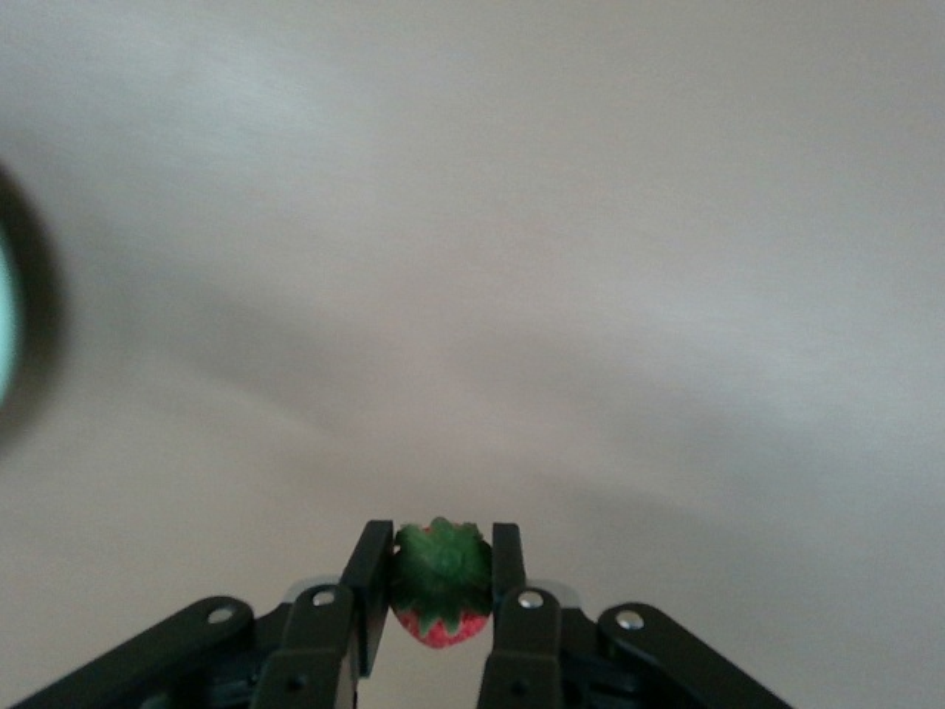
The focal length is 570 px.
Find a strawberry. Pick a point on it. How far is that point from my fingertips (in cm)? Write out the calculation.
Where the fingertips would meet: pixel (441, 577), depth ≈ 16.4 cm
Strawberry: pixel (440, 569), depth ≈ 14.6 cm
Ahead = object depth − fingertip depth = 14.6 − 16.4 = -1.8 cm
Right of the fingertips ≈ 0.1 cm
Down from the fingertips ≈ -0.9 cm
Total distance = √(ahead² + right² + down²) = √((-1.8)² + 0.1² + (-0.9)²) = 2.0 cm
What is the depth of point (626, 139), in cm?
27.1
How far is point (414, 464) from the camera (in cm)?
30.0
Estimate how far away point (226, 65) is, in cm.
26.2
